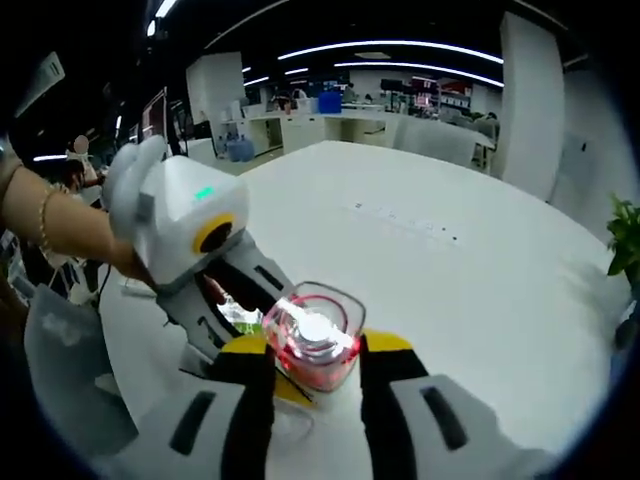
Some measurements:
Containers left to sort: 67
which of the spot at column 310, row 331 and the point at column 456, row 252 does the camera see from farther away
point at column 456, row 252

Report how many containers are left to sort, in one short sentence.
There are 67 containers left to sort.

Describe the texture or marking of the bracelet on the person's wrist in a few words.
Beaded, like a string of pearls

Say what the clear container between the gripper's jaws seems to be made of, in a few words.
Clear plastic or glass

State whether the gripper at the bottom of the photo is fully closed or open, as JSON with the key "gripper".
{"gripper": "open"}

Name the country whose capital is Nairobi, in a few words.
Kenya

